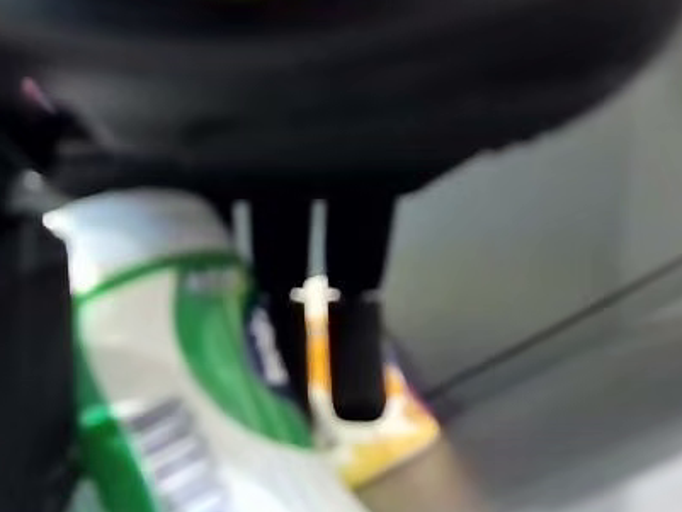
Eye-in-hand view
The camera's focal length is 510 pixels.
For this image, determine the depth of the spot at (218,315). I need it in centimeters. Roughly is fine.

9 centimeters

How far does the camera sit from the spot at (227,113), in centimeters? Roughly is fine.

6 centimeters

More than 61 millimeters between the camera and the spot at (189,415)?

yes

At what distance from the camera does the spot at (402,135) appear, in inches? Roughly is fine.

3 inches

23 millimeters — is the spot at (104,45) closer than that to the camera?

no

